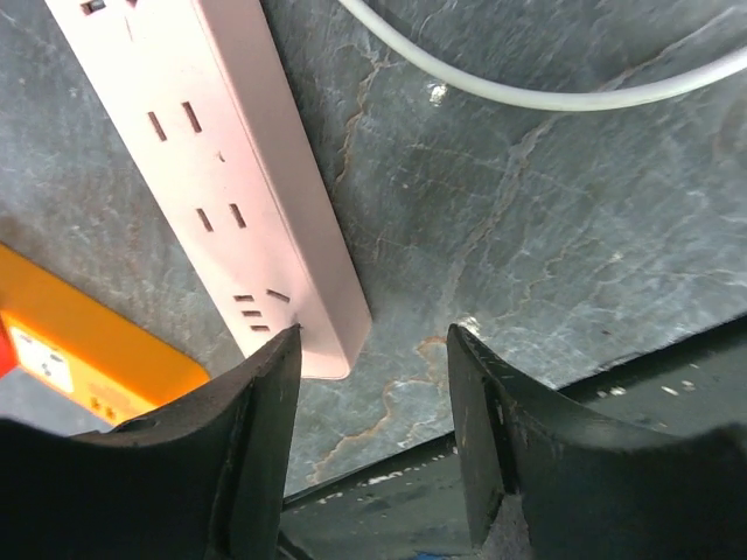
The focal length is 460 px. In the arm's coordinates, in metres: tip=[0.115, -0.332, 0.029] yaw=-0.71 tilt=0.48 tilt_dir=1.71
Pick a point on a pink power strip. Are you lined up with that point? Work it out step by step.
Pink power strip: pixel (188, 78)
Going straight down, the gripper lands at: (396, 304)
Offset right in the picture ≈ -0.042 m
Offset up in the picture ≈ 0.079 m
Picture right, in the arm's axes = (cos(yaw), sin(yaw)) = (cos(-0.71), sin(-0.71)) = (0.758, -0.652)
Picture up, in the arm's axes = (-sin(yaw), cos(yaw)) = (0.652, 0.758)
Move = offset right · picture right + offset up · picture up = -0.042 · (0.758, -0.652) + 0.079 · (0.652, 0.758) = (0.020, 0.087) m
Target = tip + move = (0.115, -0.332) + (0.020, 0.087) = (0.135, -0.245) m
Length of the move = √(0.020² + 0.087²) = 0.089 m
Lined up (within 0.02 m)? 0.089 ≥ 0.02, so no
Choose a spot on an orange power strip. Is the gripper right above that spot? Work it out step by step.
Orange power strip: pixel (97, 358)
Going straight down, the gripper lands at: (396, 304)
Offset right in the picture ≈ -0.146 m
Offset up in the picture ≈ -0.053 m
Picture right, in the arm's axes = (cos(yaw), sin(yaw)) = (cos(-0.71), sin(-0.71)) = (0.758, -0.652)
Picture up, in the arm's axes = (-sin(yaw), cos(yaw)) = (0.652, 0.758)
Move = offset right · picture right + offset up · picture up = -0.146 · (0.758, -0.652) + (-0.053) · (0.652, 0.758) = (-0.145, 0.055) m
Target = tip + move = (0.115, -0.332) + (-0.145, 0.055) = (-0.030, -0.277) m
Length of the move = √((-0.145)² + 0.055²) = 0.155 m
Lined up (within 0.02 m)? 0.155 ≥ 0.02, so no
